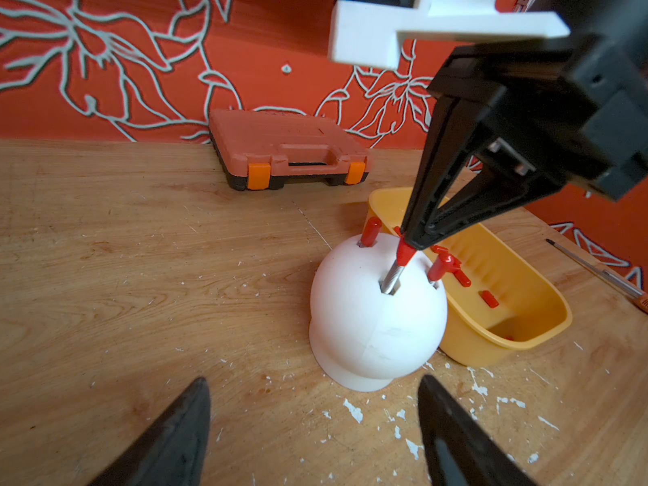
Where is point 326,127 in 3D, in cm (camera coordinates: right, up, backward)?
(0.5, 22.6, -56.3)

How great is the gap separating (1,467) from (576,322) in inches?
23.97

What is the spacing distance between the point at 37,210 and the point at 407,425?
1.452 feet

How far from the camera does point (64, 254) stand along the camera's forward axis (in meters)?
0.267

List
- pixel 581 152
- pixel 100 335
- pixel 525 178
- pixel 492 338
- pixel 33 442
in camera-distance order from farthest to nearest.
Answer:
pixel 492 338, pixel 100 335, pixel 33 442, pixel 525 178, pixel 581 152

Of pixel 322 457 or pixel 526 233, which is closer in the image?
pixel 322 457

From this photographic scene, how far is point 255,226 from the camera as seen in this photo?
0.375 m

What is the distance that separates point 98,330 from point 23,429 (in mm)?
69

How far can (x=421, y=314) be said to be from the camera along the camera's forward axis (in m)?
0.198

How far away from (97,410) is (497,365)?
37.8cm

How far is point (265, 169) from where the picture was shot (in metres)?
0.405

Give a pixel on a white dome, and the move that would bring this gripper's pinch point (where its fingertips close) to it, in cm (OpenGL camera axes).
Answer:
(377, 320), offset (4.1, -0.2, -9.7)

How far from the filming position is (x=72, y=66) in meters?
0.373

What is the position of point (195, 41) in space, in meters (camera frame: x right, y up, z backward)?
(-0.210, 0.309, -0.426)

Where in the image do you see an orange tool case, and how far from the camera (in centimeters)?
(283, 147), 43.9 centimeters

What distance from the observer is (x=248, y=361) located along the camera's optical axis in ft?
0.802

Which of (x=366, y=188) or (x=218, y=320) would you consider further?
(x=366, y=188)

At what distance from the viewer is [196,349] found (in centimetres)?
23.9

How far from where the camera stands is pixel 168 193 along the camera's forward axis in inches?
14.75
